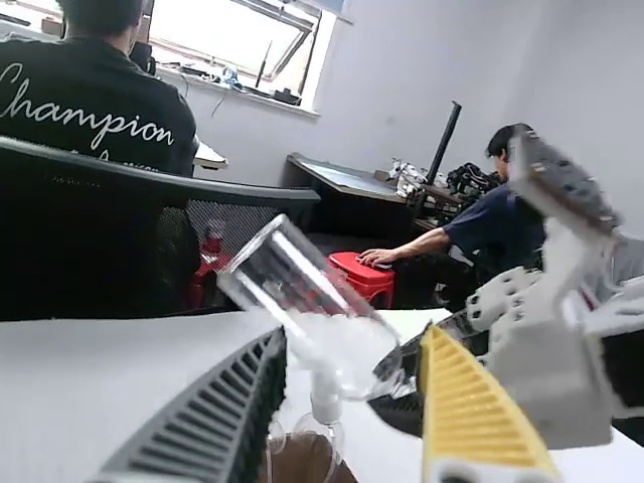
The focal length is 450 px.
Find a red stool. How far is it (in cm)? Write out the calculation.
Pixel: (372, 282)
Opposite edges: (344, 252), (392, 297)
Size in pixels = √((392 - 344)² + (297 - 252)²) = 66 px
Actual size ≈ 28.0 cm
Depth = focal length × actual size / size in pixels = 450 × 28.0 / 66 = 190.9 cm
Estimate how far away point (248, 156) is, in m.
2.512
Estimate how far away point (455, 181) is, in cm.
216.3
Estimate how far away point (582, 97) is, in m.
2.654
